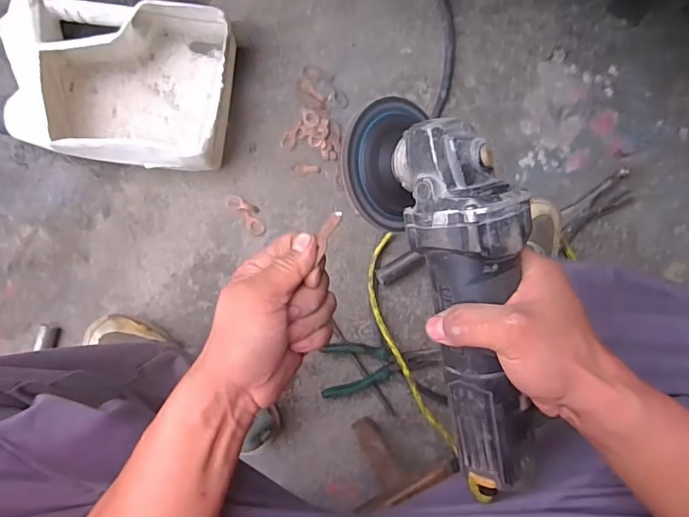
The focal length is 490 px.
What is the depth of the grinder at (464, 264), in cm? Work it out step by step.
Edge pixels: (371, 103), (522, 472)
Real size ~ 26.4 cm
Size in pixels = sqrt((522 - 371)**2 + (472 - 103)**2) = 399 px
Depth = focal length * real size / size in pixels = 490 * 26.4 / 399 = 32.4 cm
